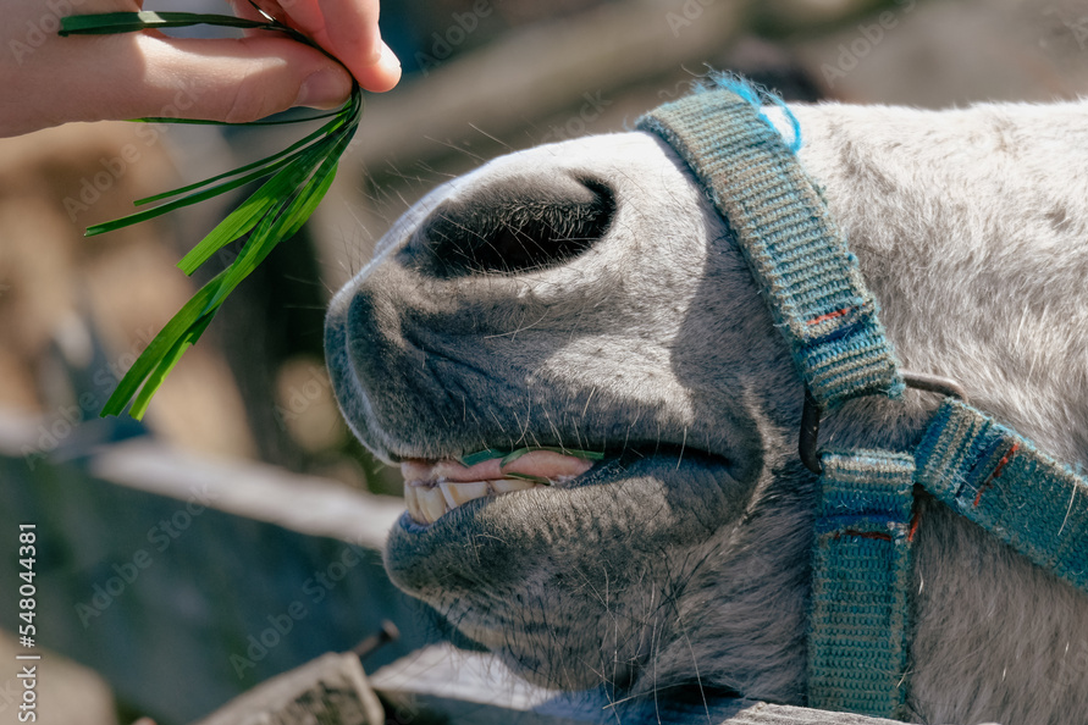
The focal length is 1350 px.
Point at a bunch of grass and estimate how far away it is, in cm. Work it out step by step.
Location: (247, 220)
Opposite edges: (137, 418), (265, 15)
Span in the image = √((265 − 137)² + (418 − 15)²) = 423 px
True span ≈ 12.0 cm
Distance from the camera = focal length × true span / span in the image = 1350 × 12.0 / 423 = 38.3 cm
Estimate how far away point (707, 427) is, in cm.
37.3
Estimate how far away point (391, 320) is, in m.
0.37
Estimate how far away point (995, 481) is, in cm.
36.5
